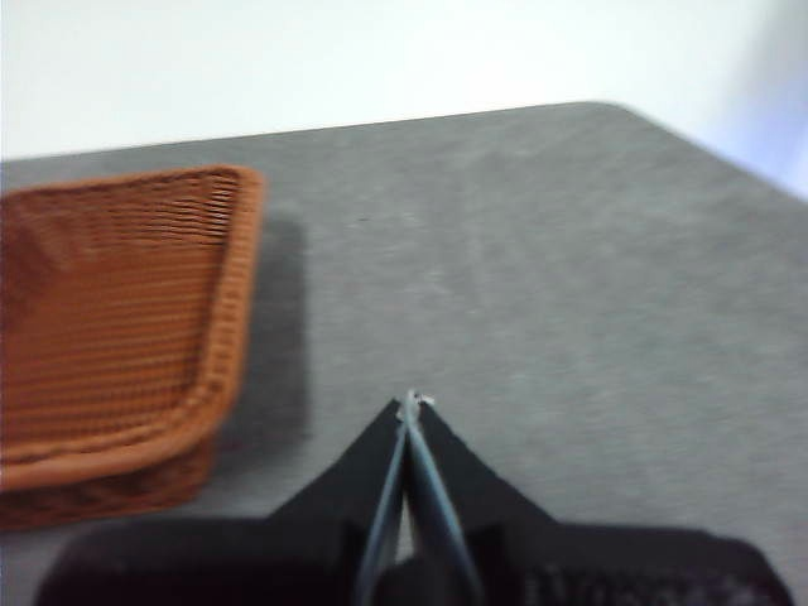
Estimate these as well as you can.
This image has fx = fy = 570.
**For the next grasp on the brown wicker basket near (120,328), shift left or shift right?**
Left

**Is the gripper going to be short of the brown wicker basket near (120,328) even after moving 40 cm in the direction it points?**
No

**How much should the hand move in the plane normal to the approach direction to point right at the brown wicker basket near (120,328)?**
17.9 cm to the left, then 7.0 cm down

